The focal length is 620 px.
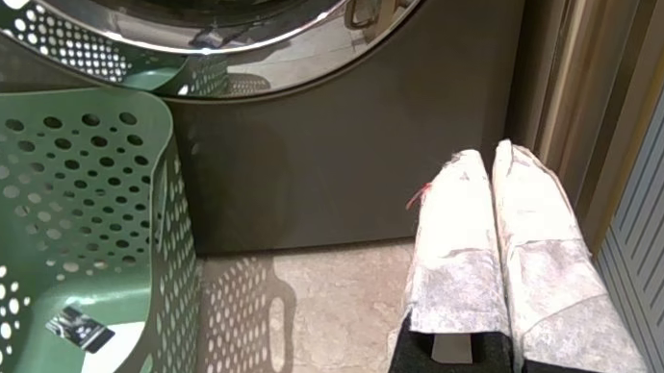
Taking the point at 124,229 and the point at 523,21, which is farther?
the point at 124,229

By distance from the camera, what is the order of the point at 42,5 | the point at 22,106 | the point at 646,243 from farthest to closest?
1. the point at 22,106
2. the point at 42,5
3. the point at 646,243

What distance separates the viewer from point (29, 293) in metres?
0.868

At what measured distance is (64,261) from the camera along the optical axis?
875mm

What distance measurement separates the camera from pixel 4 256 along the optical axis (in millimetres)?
826

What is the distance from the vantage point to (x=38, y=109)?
72.5 cm

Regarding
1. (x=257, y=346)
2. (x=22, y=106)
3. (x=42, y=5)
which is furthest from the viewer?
(x=257, y=346)

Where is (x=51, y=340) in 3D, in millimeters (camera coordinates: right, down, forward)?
(-349, 197, 860)

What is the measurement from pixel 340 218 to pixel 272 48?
290mm

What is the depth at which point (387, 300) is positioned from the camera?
0.865 metres

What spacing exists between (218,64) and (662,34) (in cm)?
48.6

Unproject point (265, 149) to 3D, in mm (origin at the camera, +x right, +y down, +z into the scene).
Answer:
(-76, -45, 778)

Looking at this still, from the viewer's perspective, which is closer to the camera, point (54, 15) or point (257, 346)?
point (54, 15)

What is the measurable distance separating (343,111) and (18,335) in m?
0.492

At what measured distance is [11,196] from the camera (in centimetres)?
79.6

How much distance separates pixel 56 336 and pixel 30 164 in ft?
0.774

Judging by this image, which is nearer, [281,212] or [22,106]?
[22,106]

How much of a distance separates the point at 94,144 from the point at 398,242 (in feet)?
1.379

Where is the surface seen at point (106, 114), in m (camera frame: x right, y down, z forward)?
(-0.241, -0.078, 0.733)

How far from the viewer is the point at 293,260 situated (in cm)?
91.9

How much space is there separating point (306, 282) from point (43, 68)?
0.412 m

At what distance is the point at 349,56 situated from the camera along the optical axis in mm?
670

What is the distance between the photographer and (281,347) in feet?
2.708
